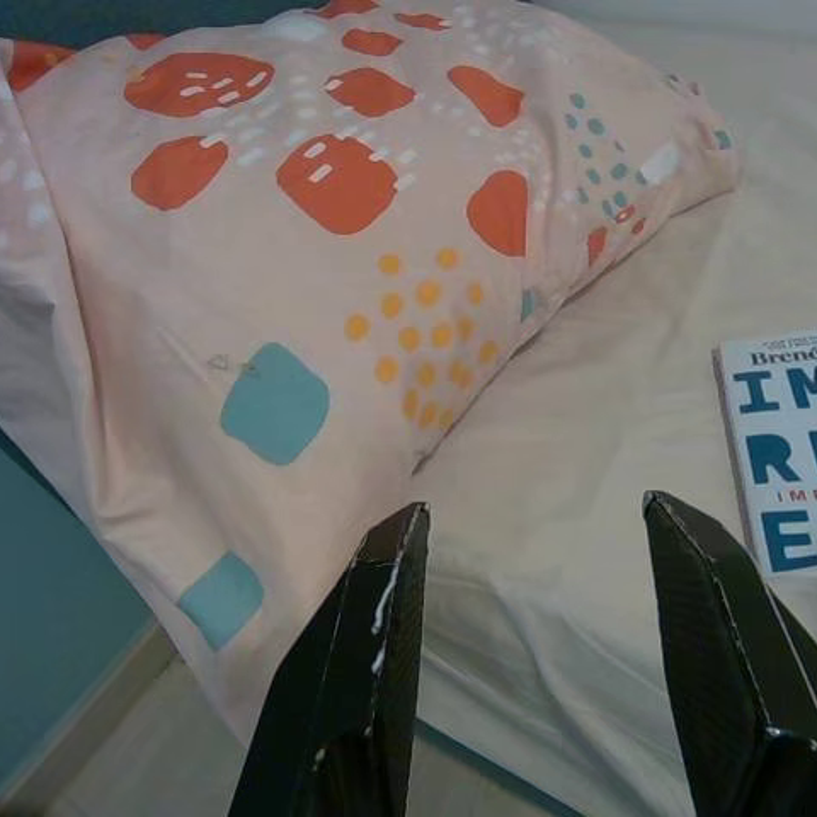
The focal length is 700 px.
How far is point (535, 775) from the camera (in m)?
0.45
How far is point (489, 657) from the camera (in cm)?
39.8
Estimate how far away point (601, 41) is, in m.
0.61
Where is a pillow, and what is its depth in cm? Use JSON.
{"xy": [244, 256], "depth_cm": 35.2}
